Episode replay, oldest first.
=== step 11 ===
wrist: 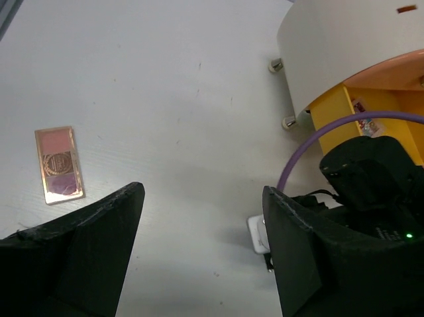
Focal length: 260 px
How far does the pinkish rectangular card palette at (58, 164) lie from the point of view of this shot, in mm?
354 mm.
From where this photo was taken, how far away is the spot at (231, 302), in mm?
382 mm or so.
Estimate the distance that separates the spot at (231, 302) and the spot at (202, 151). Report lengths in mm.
About 235 mm.
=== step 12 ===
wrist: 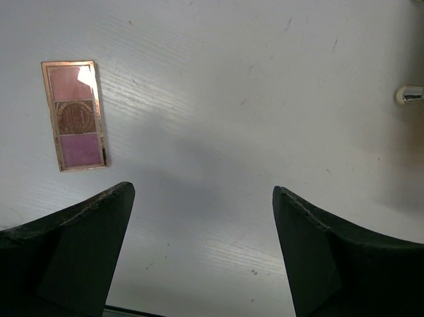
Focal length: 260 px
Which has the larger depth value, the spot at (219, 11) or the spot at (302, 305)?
The spot at (219, 11) is farther.
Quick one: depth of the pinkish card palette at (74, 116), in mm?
Roughly 250 mm from the viewpoint.
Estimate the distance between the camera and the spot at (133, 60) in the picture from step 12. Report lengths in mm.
It's 259 mm away.
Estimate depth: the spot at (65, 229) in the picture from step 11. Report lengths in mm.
That's 80 mm.
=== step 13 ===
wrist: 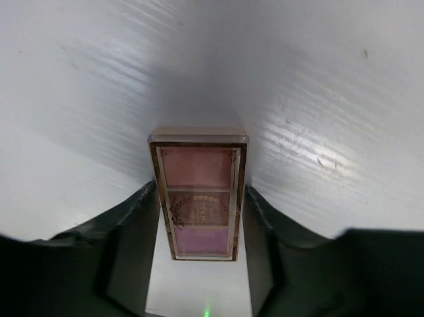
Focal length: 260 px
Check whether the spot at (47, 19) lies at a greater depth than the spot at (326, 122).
no
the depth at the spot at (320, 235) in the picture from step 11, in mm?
Depth: 75 mm.
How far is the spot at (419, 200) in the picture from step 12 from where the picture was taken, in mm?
372 mm, roughly.
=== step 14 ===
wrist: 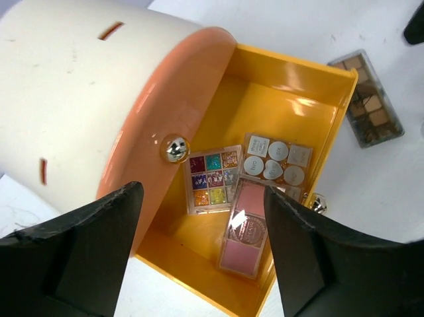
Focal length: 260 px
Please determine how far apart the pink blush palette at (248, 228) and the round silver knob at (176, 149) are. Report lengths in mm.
Around 120 mm.
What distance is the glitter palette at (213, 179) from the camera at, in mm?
290 mm from the camera.
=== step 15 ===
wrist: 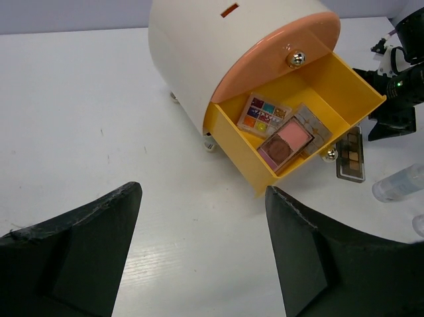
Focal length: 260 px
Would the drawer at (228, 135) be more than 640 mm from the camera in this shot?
no
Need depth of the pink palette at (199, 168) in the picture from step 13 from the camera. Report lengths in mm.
The depth is 126 mm.
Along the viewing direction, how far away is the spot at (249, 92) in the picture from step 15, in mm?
Depth: 412 mm.
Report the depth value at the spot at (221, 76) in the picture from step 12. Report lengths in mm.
It's roughly 281 mm from the lens.
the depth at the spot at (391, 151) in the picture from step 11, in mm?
224 mm or so.
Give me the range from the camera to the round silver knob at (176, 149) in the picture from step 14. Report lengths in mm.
I'd estimate 190 mm.
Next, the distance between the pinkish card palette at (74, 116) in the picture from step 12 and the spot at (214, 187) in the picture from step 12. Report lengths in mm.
163 mm
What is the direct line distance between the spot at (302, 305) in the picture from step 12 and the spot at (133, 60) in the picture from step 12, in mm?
My estimate is 251 mm.
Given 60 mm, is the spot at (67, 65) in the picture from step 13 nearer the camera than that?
no
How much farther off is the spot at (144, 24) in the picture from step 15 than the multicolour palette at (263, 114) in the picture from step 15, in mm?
The spot at (144, 24) in the picture from step 15 is farther by 194 mm.
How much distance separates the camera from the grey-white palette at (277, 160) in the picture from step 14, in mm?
About 262 mm.
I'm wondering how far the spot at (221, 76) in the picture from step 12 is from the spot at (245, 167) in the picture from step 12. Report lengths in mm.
Around 106 mm.
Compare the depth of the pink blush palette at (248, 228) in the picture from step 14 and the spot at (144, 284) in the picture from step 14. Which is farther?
It's the spot at (144, 284) in the picture from step 14.
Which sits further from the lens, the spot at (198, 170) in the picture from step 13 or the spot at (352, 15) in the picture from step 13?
The more distant is the spot at (198, 170) in the picture from step 13.
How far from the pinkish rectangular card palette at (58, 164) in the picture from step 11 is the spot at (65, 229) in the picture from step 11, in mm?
I get 321 mm.
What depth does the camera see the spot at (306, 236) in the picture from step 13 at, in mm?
I'd estimate 75 mm.
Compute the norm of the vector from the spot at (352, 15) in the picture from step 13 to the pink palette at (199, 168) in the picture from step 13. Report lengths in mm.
That's roughly 86 mm.
